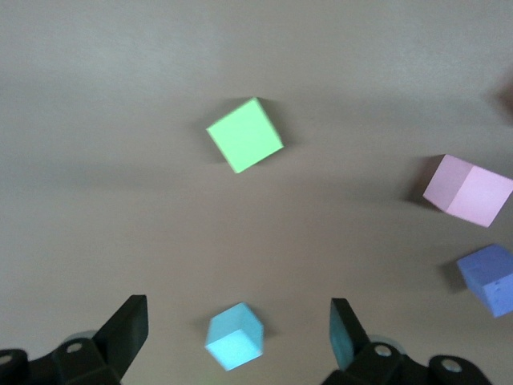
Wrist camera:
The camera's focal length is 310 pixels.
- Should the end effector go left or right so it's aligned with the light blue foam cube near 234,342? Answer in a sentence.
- It's left for the light blue foam cube near 234,342.
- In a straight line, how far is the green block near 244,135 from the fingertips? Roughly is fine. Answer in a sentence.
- That's about 22 cm.
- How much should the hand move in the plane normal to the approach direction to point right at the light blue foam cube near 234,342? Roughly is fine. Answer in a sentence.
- In gripper coordinates, pointing the fingers straight at the light blue foam cube near 234,342 calls for a shift of 3 cm left and 18 cm down.
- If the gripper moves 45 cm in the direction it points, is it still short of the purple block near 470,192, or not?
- nope
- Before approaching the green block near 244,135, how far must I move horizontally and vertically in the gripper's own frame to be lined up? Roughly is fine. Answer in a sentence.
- The in-plane displacement from the gripper axis to the green block near 244,135 amounts to 1 cm left and 11 cm up.
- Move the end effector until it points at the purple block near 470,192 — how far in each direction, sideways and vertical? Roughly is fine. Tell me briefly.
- 26 cm right and 5 cm up in the gripper frame.
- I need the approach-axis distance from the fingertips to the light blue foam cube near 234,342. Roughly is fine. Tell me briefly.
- 27 cm more.
